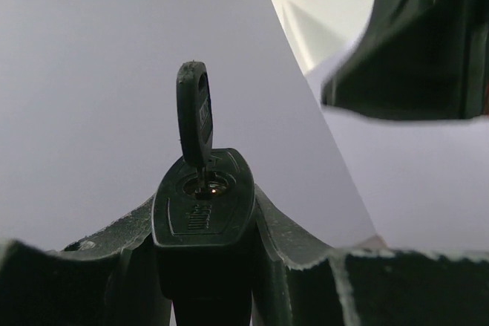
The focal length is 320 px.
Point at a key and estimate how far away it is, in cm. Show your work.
Pixel: (193, 85)
Endpoints: (191, 62), (200, 192)
Apparent span = √((200 − 191)² + (192 − 62)²) = 130 px
Actual span ≈ 3.9 cm
Distance from the camera = focal length × actual span / apparent span = 320 × 3.9 / 130 = 9.6 cm
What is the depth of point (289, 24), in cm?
120.2
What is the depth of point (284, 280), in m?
0.032
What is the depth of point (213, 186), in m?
0.104
